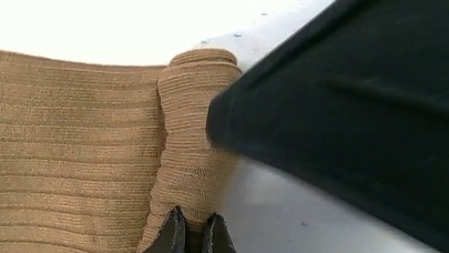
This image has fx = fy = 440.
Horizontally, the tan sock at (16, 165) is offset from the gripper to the left.
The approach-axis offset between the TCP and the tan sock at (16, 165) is 1.6 cm.
